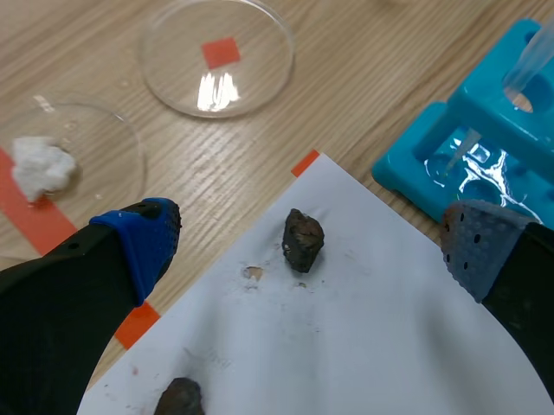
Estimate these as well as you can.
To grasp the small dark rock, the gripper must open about 1.8 cm.
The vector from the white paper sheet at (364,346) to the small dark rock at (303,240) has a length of 5.7 cm.
